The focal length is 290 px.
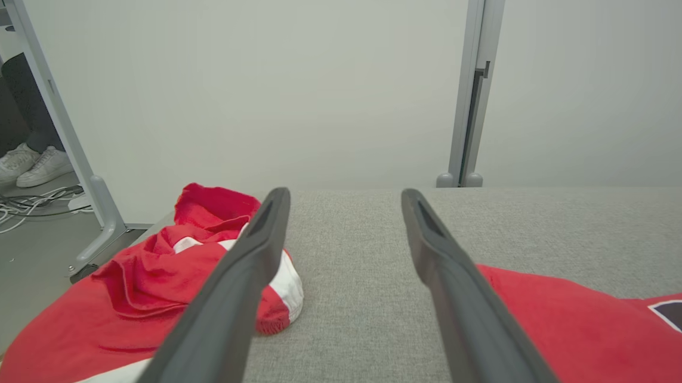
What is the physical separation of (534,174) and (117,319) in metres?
0.806

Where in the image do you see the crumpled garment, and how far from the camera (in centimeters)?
[152, 280], 23.9 centimeters

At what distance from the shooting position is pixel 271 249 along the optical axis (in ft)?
0.272

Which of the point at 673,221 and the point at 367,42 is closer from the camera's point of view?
the point at 673,221

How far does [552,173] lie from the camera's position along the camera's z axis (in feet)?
2.236

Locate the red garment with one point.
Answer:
[599, 340]

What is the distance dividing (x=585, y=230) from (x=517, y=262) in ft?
0.354

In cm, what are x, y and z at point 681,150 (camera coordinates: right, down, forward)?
(80.1, -9.4, 60.7)

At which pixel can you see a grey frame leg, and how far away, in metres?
(62,125), 0.770 metres

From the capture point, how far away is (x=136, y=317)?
0.220 metres

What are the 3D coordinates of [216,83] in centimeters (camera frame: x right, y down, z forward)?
(-28.6, -24.9, 66.8)

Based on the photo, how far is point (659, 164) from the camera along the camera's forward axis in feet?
2.070

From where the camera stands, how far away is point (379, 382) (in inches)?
7.59

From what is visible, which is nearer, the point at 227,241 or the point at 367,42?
the point at 227,241

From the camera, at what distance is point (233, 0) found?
578 mm

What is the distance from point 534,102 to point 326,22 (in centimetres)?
47.9

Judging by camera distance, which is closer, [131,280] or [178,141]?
[131,280]

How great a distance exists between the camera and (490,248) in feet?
0.943

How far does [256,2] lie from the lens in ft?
1.885

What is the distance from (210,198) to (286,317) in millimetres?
176
